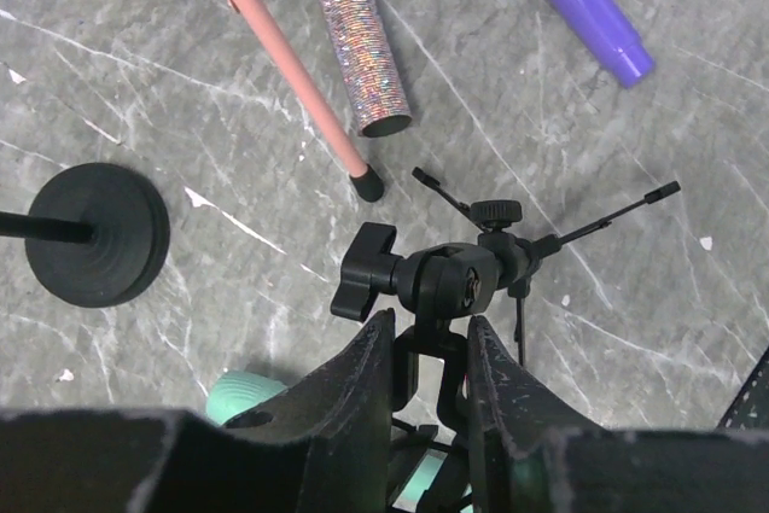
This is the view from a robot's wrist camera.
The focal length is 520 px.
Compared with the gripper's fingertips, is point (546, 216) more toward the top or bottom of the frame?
top

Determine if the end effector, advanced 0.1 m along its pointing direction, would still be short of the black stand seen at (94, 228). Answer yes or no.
yes

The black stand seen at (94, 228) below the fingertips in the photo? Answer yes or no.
no

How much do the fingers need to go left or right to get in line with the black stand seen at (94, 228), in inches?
left 10.8 in

